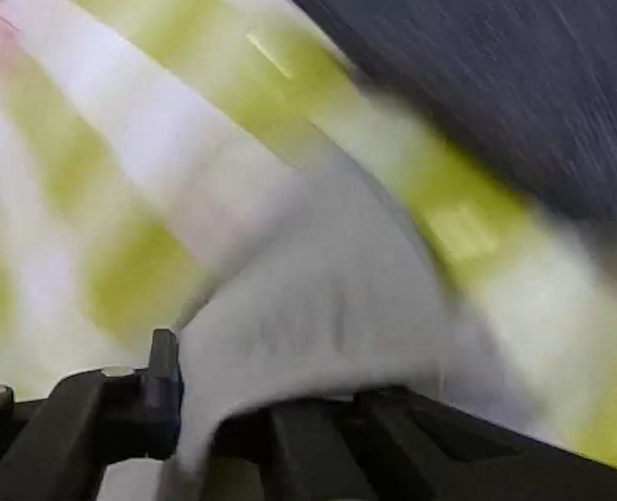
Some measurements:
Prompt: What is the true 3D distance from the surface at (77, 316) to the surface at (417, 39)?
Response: approx. 20.5 cm

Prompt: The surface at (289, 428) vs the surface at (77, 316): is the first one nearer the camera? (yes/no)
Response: yes

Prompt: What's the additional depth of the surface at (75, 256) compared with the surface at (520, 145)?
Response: approx. 15.8 cm

